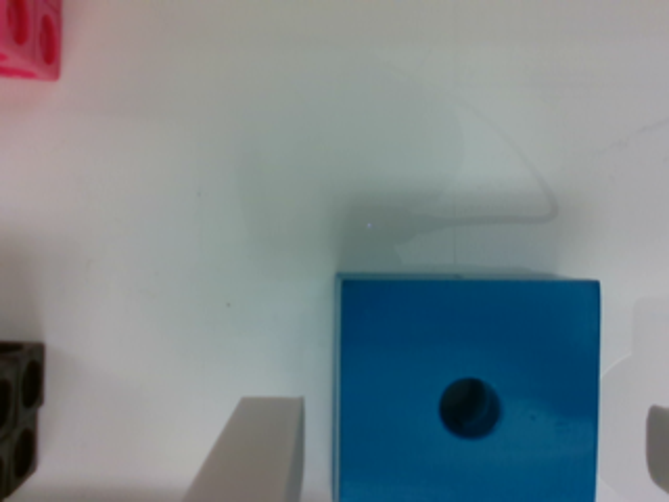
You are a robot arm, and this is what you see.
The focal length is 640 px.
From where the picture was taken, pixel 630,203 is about 20.4 cm away.
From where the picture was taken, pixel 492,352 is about 17.3 cm away.
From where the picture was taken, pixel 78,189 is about 19.4 cm away.
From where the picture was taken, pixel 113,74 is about 19.3 cm away.
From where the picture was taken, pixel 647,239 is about 20.5 cm away.
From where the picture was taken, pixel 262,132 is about 19.6 cm away.
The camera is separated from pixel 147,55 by 19.3 cm.
